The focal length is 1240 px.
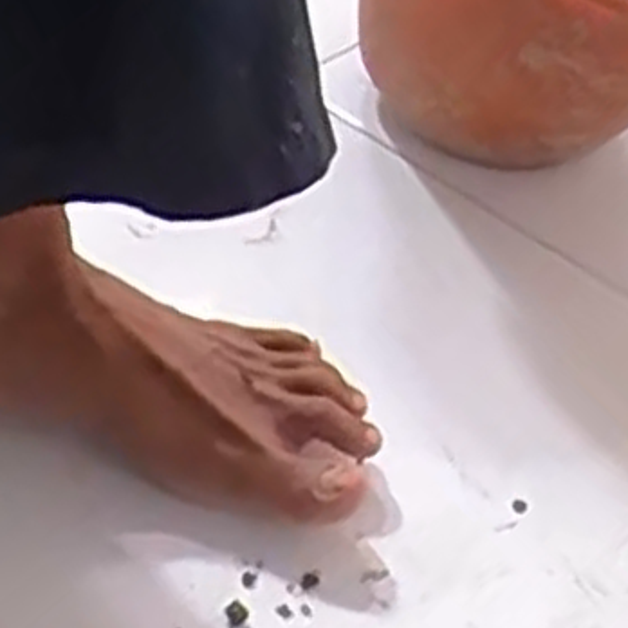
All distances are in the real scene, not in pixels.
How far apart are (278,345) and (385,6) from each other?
230 millimetres

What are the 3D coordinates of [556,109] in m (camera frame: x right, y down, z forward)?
(0.137, -0.115, 0.693)

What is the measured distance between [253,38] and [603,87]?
12.43 inches

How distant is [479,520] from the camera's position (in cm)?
58.3

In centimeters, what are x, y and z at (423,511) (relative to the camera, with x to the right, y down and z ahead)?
(5.1, 9.2, 58.3)

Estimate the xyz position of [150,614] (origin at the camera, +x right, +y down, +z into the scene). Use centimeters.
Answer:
(-6.8, 12.6, 52.9)

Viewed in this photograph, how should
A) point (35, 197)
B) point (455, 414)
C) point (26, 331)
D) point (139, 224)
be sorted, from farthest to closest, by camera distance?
point (139, 224), point (455, 414), point (26, 331), point (35, 197)

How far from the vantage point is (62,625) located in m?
0.526

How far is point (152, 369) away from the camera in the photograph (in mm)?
546

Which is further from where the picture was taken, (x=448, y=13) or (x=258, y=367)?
(x=448, y=13)

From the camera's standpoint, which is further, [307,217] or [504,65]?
[307,217]

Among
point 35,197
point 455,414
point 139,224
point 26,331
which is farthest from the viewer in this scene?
point 139,224

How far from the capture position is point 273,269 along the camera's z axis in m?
0.713

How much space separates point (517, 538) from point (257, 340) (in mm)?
155

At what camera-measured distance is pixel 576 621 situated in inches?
21.49

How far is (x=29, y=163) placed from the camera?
1.555ft

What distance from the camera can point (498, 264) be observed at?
0.722m

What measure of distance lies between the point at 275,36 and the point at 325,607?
0.832ft

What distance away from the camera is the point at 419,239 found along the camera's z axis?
738 millimetres

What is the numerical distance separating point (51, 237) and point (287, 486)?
0.486ft

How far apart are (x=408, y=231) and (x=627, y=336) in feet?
0.475

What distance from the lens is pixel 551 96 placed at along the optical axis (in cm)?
68.2

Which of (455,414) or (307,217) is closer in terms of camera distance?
(455,414)
